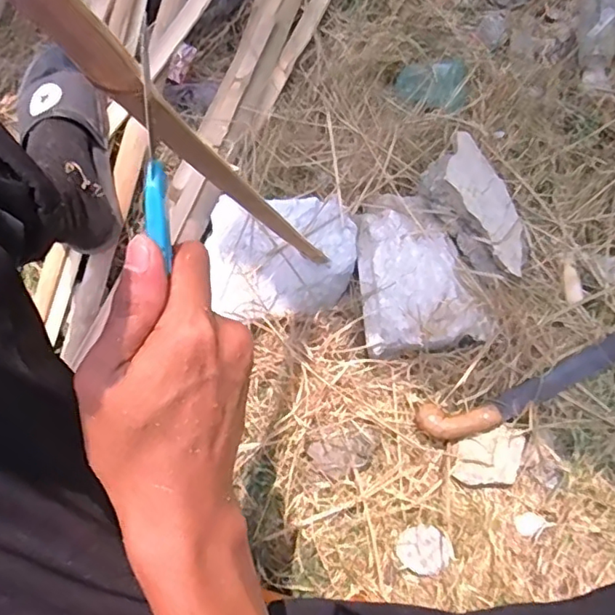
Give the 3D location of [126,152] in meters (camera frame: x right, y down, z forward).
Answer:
(-0.232, -0.199, 0.735)

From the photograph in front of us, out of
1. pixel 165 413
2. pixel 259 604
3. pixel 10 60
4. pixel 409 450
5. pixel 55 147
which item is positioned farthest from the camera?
pixel 10 60

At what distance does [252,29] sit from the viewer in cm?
79.5

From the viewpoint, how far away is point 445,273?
26.34 inches

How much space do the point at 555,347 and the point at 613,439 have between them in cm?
13.1

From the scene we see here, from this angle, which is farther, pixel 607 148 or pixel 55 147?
pixel 607 148

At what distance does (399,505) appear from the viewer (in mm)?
677

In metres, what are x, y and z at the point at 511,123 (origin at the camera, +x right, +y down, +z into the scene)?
(0.284, -0.257, 0.800)

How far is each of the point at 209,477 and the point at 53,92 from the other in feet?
1.908

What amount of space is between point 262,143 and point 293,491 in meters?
0.443

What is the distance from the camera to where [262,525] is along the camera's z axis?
0.658 metres

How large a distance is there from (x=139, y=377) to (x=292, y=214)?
0.476 metres

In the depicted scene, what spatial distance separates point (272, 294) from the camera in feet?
2.221

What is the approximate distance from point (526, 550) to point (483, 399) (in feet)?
0.618

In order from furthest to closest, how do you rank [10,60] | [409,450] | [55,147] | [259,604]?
[10,60] → [409,450] → [55,147] → [259,604]

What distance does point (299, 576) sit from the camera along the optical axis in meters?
0.616

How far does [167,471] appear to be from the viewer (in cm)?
23.7

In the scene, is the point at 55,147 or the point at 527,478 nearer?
the point at 55,147

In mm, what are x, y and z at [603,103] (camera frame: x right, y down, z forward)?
(427, -294, 826)

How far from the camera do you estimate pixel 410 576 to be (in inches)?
26.53

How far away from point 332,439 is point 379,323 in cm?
14.9

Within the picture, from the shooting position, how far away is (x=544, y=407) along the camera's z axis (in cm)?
71.1

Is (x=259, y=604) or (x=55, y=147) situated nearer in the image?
(x=259, y=604)
